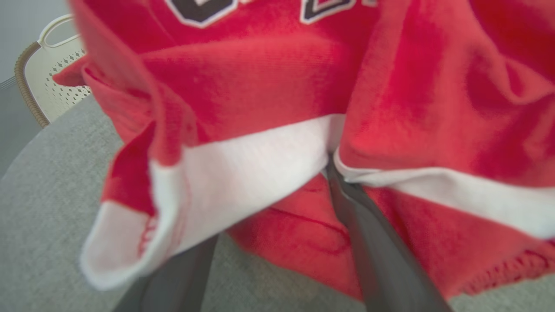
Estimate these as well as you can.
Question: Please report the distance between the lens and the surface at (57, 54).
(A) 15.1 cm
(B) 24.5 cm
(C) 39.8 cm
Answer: C

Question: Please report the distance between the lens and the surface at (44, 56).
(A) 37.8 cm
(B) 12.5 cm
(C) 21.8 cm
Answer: A

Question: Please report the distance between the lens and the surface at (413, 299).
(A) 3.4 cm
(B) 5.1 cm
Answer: B

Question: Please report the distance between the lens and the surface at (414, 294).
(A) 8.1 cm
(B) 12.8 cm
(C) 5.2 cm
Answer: C

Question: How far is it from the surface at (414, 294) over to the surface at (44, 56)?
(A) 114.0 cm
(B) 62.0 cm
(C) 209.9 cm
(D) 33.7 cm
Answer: B

